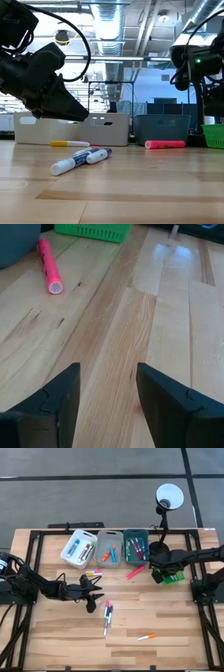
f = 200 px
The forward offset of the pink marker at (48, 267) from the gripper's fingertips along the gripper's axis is 17.6 cm.
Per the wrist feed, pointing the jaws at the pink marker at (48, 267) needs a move up.
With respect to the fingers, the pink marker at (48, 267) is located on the left.
